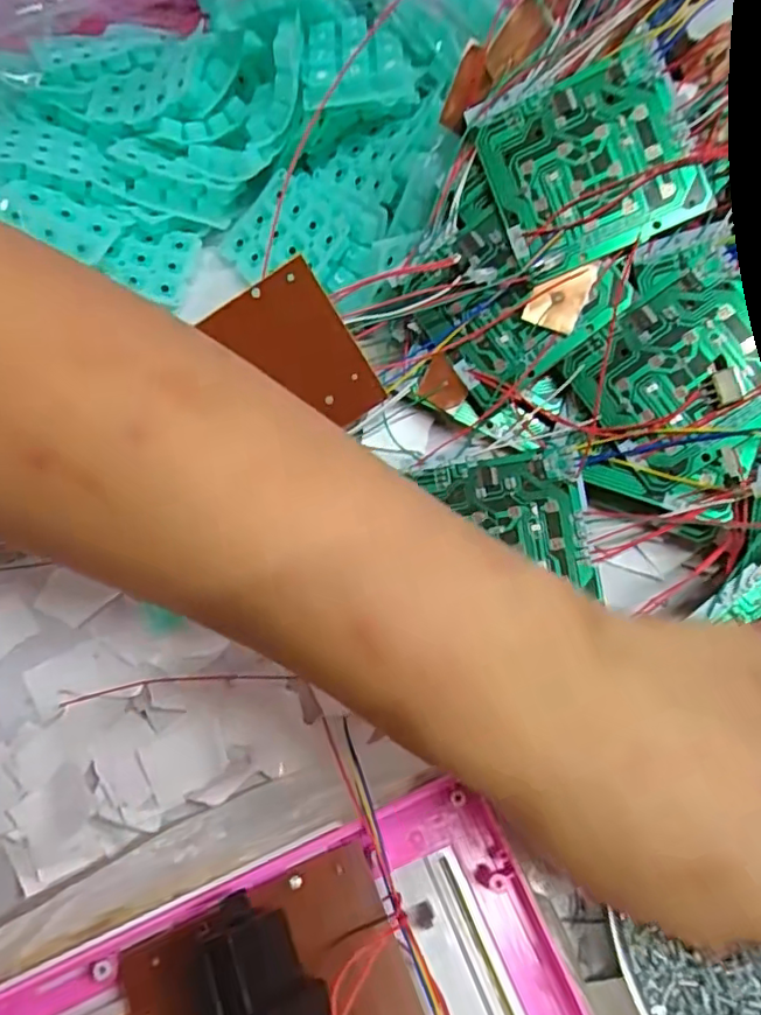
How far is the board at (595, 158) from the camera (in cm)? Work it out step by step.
Opposite edges: (494, 202), (687, 128)
True span ≈ 8.0 cm
Span in the image = √((687 - 494)² + (202 - 128)²) = 207 px
Focal length ≈ 670 px
Depth = focal length × true span / span in the image = 670 × 8.0 / 207 = 25.9 cm
